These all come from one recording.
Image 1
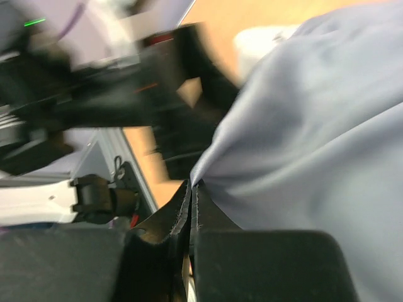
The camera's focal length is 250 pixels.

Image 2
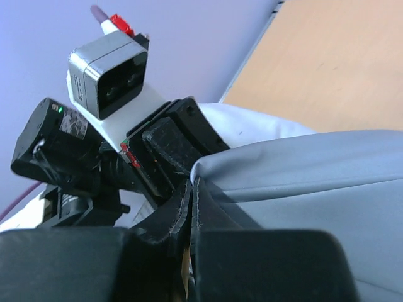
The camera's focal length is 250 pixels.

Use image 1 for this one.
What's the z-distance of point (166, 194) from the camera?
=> It's roughly 50.3 centimeters from the lens.
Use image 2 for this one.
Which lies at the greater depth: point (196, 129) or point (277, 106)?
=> The farther one is point (277, 106).
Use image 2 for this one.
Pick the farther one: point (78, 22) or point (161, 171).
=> It would be point (78, 22).
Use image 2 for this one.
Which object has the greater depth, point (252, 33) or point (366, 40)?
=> Point (252, 33), I'd say.
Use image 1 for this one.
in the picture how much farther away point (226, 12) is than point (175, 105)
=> Depth difference is 29.3 centimeters.
